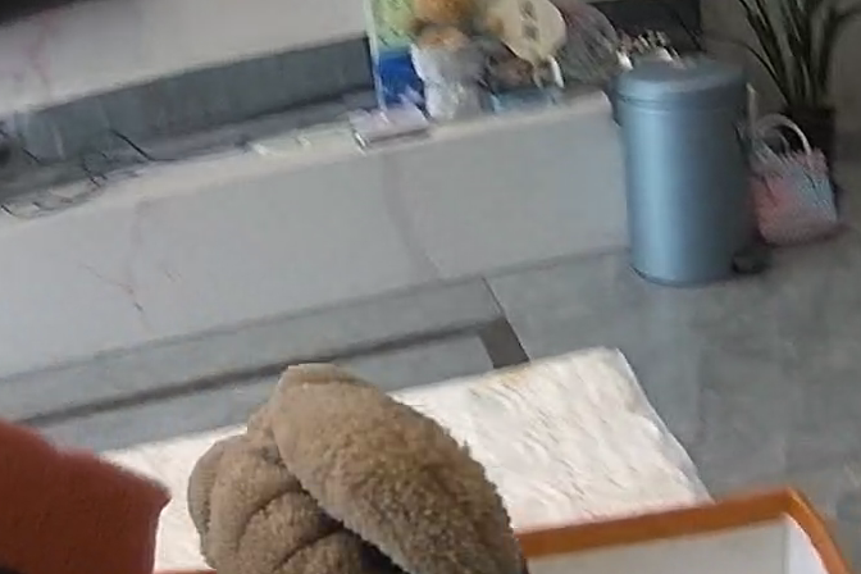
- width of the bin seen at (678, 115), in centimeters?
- 22 centimeters
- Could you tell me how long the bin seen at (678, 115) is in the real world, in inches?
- 16 inches
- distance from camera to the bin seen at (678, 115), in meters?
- 1.58 meters
